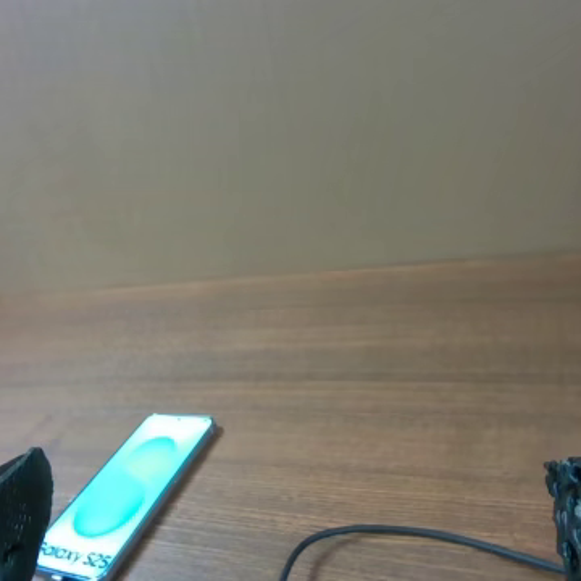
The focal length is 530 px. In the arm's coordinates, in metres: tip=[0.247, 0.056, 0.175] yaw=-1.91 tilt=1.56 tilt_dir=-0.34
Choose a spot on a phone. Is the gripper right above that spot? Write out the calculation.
Phone: pixel (100, 525)
Going straight down, the gripper lands: below the picture
Gap right in the picture ≈ -0.173 m
Gap up in the picture ≈ 0.171 m
Picture right, in the arm's axes = (cos(yaw), sin(yaw)) = (cos(-1.91), sin(-1.91)) = (-0.333, -0.943)
Picture up, in the arm's axes = (-sin(yaw), cos(yaw)) = (0.943, -0.333)
Move = gap right · picture right + gap up · picture up = -0.173 · (-0.333, -0.943) + 0.171 · (0.943, -0.333) = (0.219, 0.106) m
Goal = tip + move = (0.247, 0.056) + (0.219, 0.106) = (0.466, 0.162) m
Length of the move = √(0.219² + 0.106²) = 0.243 m
Lined up (within 0.02 m)? 0.243 ≥ 0.02, so no
